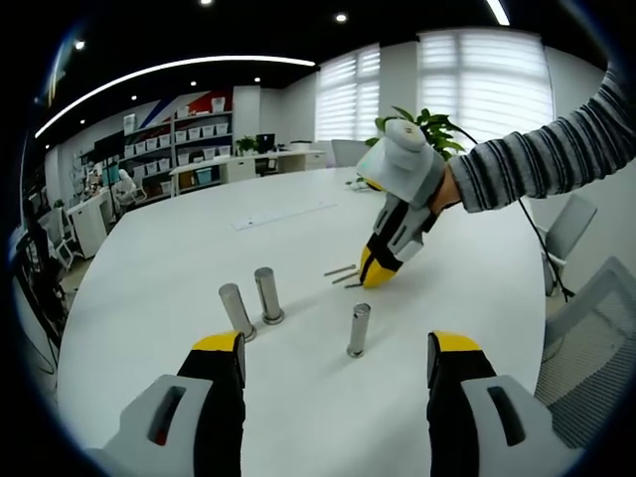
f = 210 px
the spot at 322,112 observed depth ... 376.4 centimetres
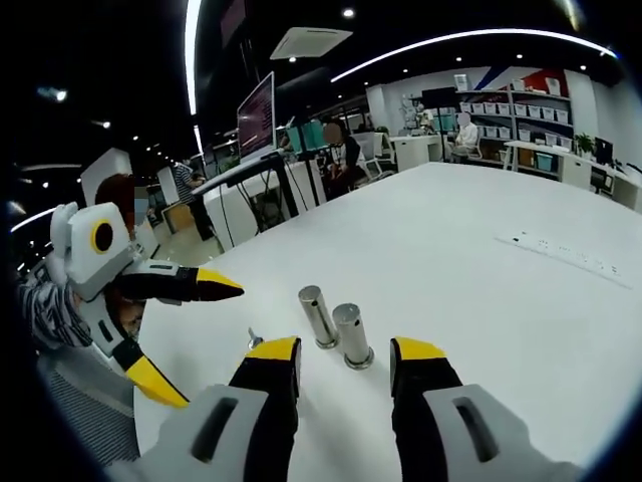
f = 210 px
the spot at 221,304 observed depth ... 28.1 centimetres
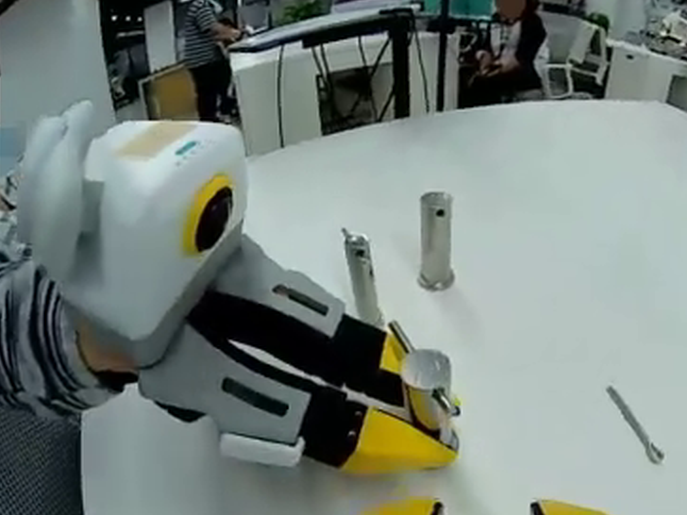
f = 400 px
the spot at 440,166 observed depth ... 43.0 centimetres
